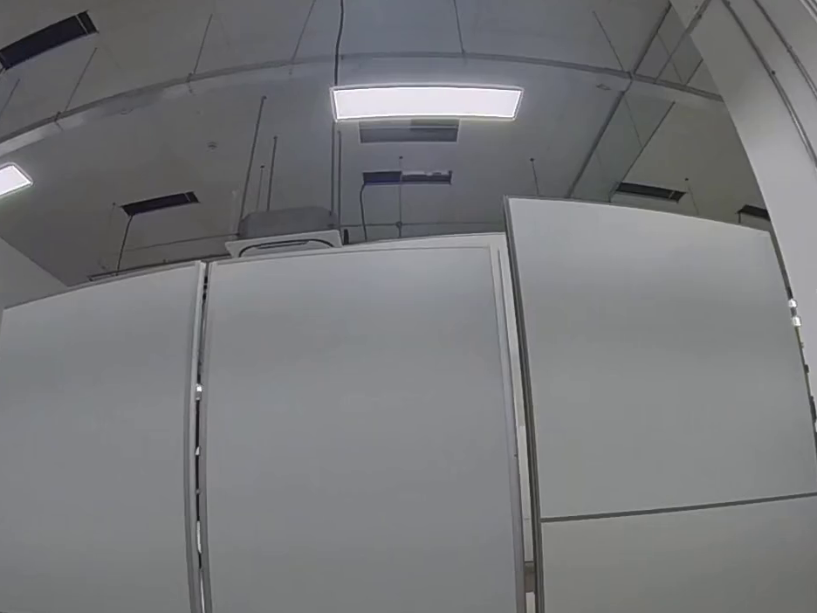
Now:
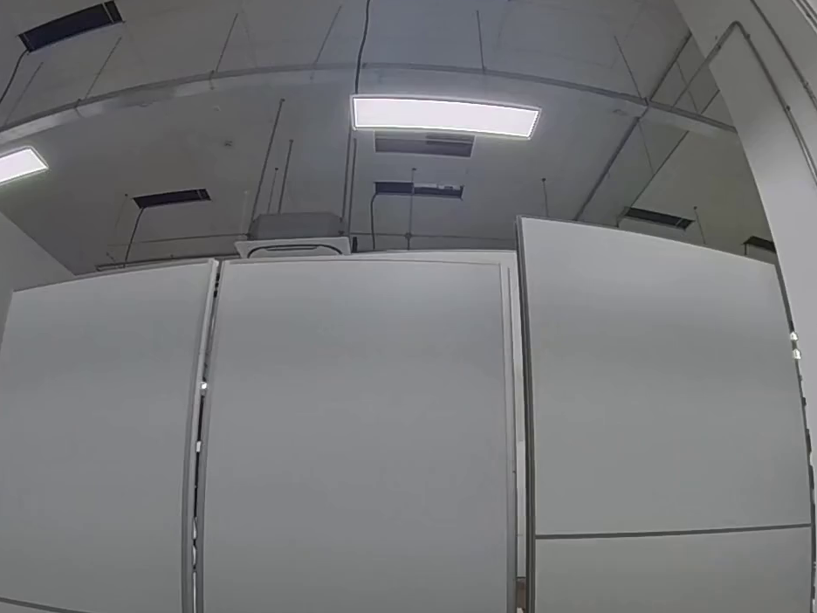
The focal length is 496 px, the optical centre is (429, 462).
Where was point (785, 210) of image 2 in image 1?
[776, 177]
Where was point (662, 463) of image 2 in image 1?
[665, 439]
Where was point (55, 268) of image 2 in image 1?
[48, 282]
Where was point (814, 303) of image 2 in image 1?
[812, 269]
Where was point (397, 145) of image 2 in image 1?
[382, 134]
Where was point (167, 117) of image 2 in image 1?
[148, 123]
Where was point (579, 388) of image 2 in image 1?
[577, 367]
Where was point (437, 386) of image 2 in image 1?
[433, 374]
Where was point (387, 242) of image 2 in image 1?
[377, 232]
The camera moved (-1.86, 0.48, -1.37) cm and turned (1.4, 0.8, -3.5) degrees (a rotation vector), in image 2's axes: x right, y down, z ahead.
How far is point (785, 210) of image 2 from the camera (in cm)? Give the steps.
Match in image 1: (776, 177)
Lens distortion: too large to triangulate
Depth by eye ≈ 223.5 cm
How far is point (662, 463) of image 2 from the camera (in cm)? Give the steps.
Match in image 1: (665, 439)
Lens distortion: too large to triangulate
Depth by eye ≈ 152.2 cm
